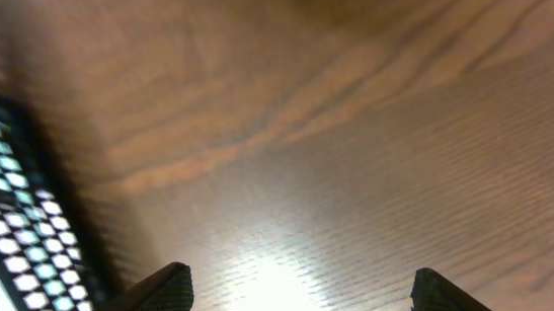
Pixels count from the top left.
approach-axis distance from the gripper tips to the dark basket near x=19, y=242 (mm) ... 90
the dark basket near x=19, y=242 horizontal offset from tool tip (mm; use signs: + is left) ... 172
